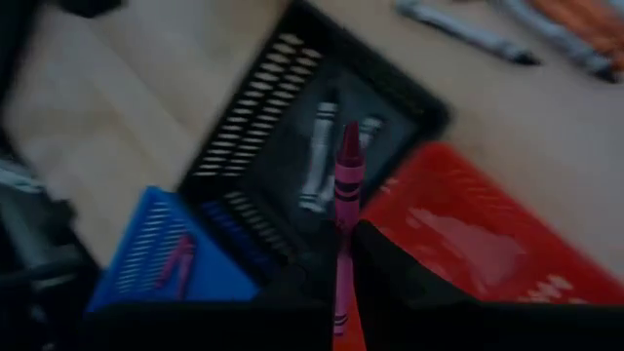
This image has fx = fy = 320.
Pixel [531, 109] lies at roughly 18.1 cm from the camera.
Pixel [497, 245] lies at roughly 19.3 cm from the camera.
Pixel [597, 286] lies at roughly 13.8 cm from the camera.
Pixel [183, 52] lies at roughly 27.3 cm from the camera.
